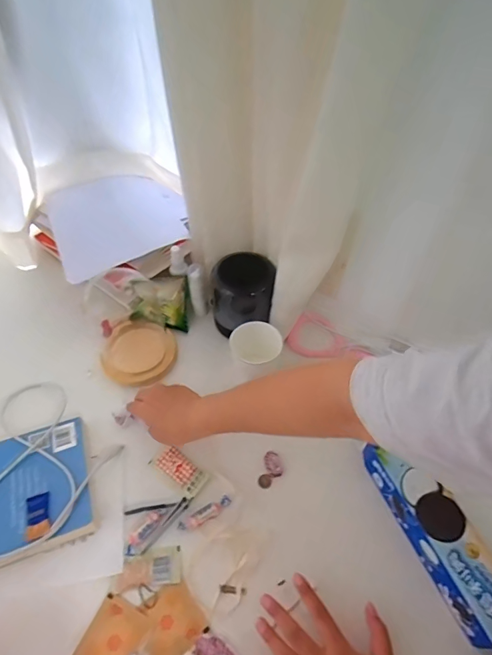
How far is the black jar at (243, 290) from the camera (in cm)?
63.6
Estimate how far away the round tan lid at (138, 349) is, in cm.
63.9
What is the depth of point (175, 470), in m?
0.534
